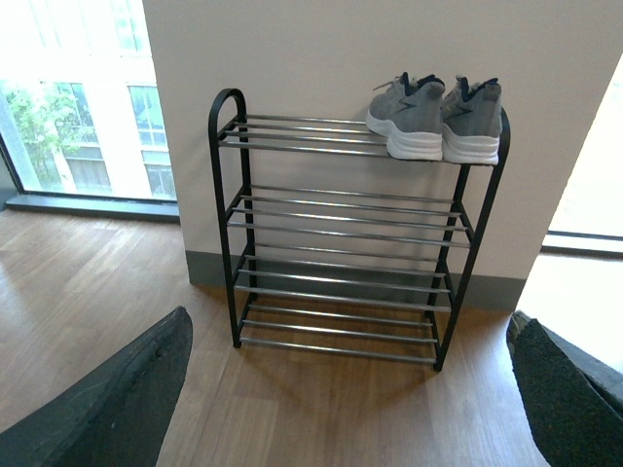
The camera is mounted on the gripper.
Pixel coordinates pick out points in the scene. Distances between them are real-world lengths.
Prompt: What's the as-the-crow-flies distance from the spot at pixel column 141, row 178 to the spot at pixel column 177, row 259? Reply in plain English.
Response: Just about 48 cm.

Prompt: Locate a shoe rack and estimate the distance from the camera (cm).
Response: column 222, row 216, 76 cm

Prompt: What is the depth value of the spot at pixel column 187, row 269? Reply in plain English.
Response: Looks like 119 cm.

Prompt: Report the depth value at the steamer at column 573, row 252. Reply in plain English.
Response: This photo doesn't show any steamer.

